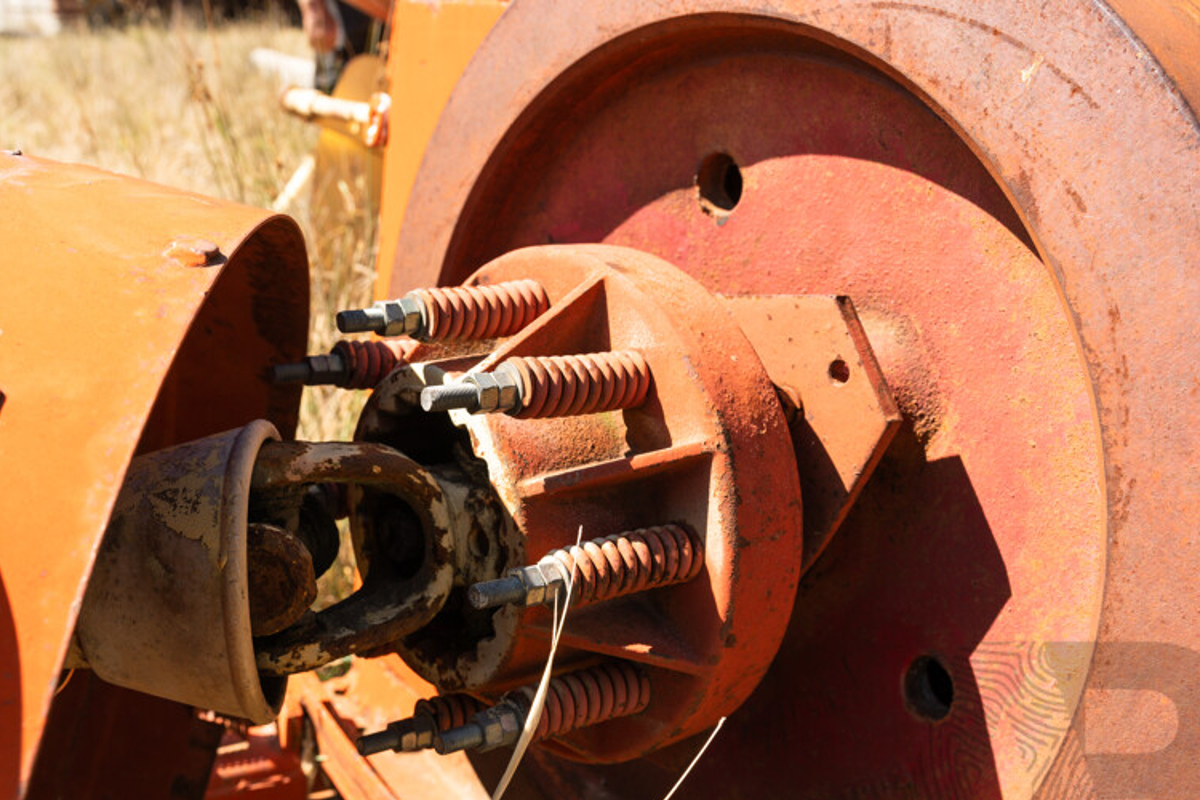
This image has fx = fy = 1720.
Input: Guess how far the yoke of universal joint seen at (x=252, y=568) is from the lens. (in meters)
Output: 0.822 meters
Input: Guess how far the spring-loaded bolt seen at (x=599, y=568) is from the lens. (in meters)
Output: 0.817 meters
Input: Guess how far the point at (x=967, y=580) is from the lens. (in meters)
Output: 0.883 meters
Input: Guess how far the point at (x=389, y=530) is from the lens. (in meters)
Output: 0.918 meters
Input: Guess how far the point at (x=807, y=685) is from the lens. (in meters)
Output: 0.962 meters
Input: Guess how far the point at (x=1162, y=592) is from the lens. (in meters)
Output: 0.746 meters
